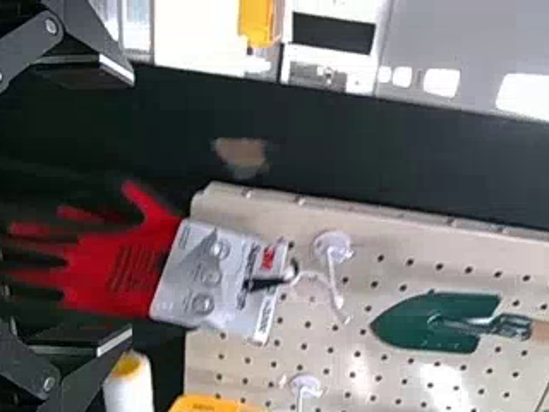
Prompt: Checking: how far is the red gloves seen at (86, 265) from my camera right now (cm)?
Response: 27.8 cm.

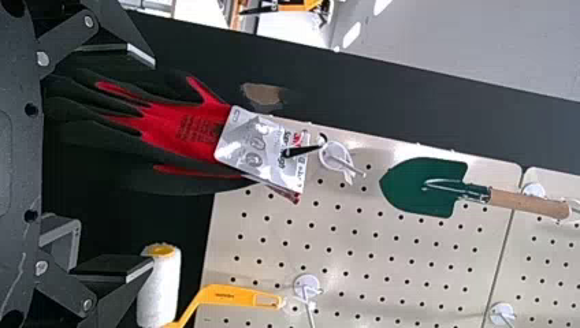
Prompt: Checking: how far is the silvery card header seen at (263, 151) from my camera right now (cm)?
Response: 27.7 cm.

